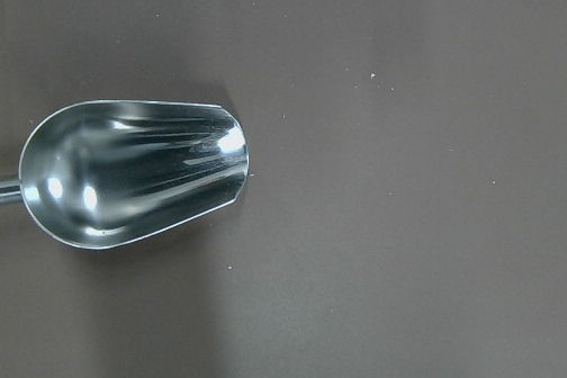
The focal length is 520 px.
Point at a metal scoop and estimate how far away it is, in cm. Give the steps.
Location: (115, 172)
Edges: (92, 101), (92, 248)
Apparent size = 248 − 101 = 147 px
True size ≈ 9.7 cm
Depth = focal length × true size / apparent size = 520 × 9.7 / 147 = 34.3 cm
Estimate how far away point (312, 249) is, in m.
0.39
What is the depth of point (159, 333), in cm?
39.0
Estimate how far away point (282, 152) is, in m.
0.38
